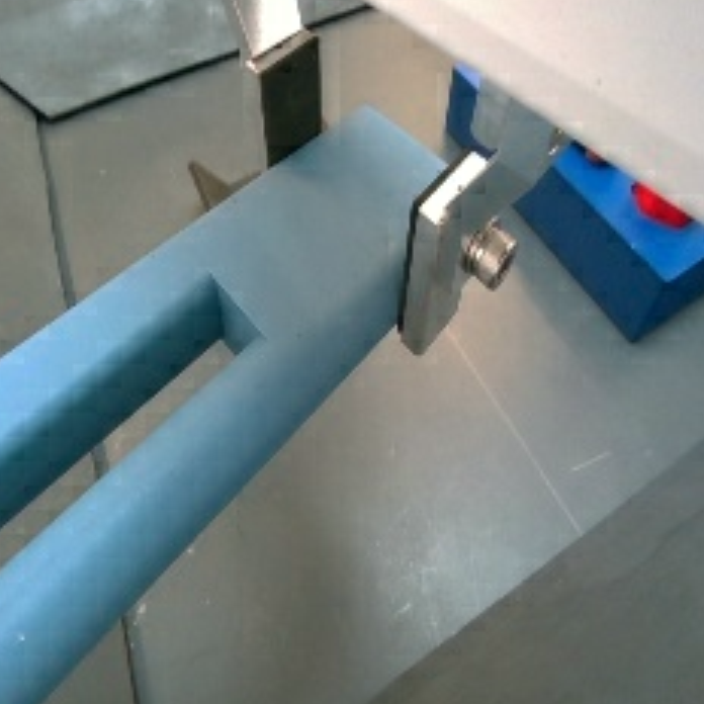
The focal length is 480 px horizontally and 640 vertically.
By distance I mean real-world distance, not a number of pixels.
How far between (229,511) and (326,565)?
0.065m

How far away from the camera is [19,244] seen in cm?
35.5

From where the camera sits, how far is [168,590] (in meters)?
0.268

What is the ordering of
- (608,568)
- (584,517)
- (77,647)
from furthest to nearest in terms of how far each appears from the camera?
(584,517), (608,568), (77,647)

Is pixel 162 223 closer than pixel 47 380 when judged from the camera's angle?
No

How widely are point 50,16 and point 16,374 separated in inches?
19.90

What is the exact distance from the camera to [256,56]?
0.133m

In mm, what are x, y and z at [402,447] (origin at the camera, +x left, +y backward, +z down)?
(-32, -310, 46)

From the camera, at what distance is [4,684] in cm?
8.1

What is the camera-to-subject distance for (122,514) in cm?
9.3

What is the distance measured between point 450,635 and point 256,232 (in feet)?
0.678

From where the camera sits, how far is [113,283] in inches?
4.67

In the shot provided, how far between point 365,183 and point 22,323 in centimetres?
29.0

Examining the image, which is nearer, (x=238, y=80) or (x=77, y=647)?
(x=77, y=647)

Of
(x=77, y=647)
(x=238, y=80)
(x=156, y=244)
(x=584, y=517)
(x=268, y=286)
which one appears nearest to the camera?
(x=77, y=647)

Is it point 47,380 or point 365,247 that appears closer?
point 47,380

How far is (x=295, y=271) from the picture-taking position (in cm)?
12.4

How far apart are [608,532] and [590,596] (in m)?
0.044

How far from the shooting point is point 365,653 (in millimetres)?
255

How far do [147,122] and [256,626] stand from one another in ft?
1.294

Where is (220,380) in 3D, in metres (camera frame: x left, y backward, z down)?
(0.031, -0.109, 0.005)

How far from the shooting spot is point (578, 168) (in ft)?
1.177

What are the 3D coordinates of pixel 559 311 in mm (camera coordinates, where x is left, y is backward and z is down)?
(-156, -362, -23)
